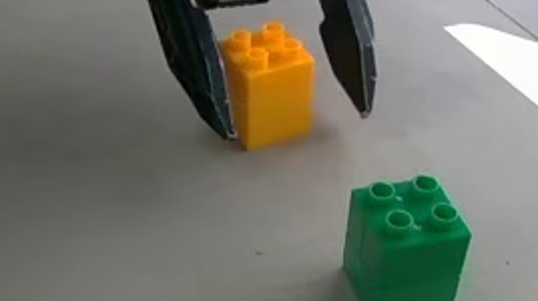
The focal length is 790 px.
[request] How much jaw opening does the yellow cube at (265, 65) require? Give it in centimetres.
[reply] 3 cm
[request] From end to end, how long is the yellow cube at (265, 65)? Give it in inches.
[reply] 2 in
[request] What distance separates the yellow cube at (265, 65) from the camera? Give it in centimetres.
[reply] 31 cm
